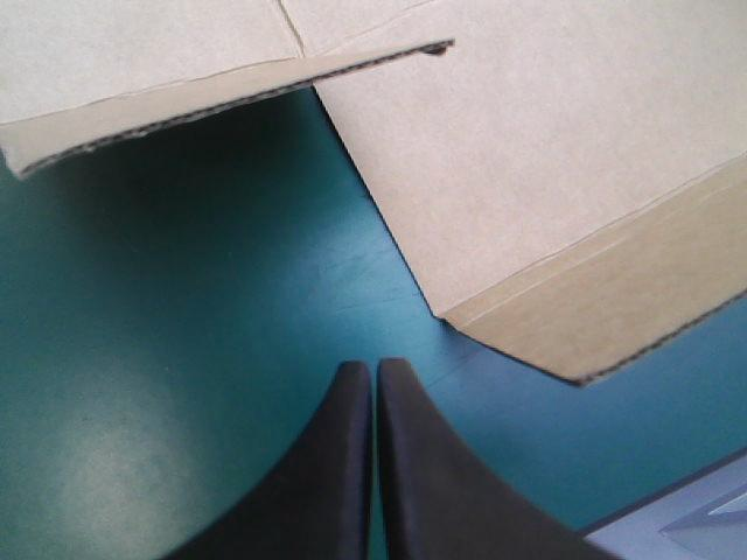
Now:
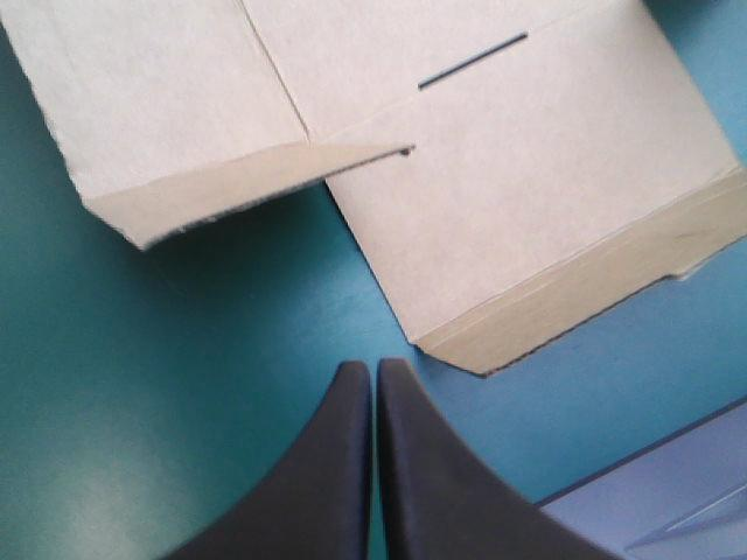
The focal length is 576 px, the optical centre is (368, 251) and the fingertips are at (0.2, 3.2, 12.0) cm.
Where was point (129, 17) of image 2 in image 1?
out of view
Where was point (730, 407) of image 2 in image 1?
out of view
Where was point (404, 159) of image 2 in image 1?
[431, 63]
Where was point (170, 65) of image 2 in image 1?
out of view
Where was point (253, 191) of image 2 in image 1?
[213, 99]
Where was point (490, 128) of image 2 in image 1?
[541, 41]
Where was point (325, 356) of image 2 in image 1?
[326, 330]
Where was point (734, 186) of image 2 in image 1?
out of view
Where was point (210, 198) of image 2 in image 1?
[151, 111]
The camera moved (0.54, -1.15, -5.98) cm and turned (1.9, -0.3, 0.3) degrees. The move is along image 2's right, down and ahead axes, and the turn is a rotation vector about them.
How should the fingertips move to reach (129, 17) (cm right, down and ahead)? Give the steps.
Match in image 1: out of view, so can't triangulate
Depth by eye ~ 27.2 cm
Right of the camera ~ -11.2 cm
Down from the camera ~ -10.9 cm
From the fingertips = (right, down, depth) - fingertips = (-11.2, -10.9, 27.2) - (0.2, 3.2, 12.0) = (-11.4, -14.1, 15.2) cm
Between the fingers? no
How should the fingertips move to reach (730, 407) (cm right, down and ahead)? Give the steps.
Match in image 1: out of view, so can't triangulate
Depth by eye ~ 25.0 cm
Right of the camera ~ 15.5 cm
Down from the camera ~ 6.7 cm
From the fingertips = (right, down, depth) - fingertips = (15.5, 6.7, 25.0) - (0.2, 3.2, 12.0) = (15.3, 3.5, 13.0) cm
Between the fingers? no
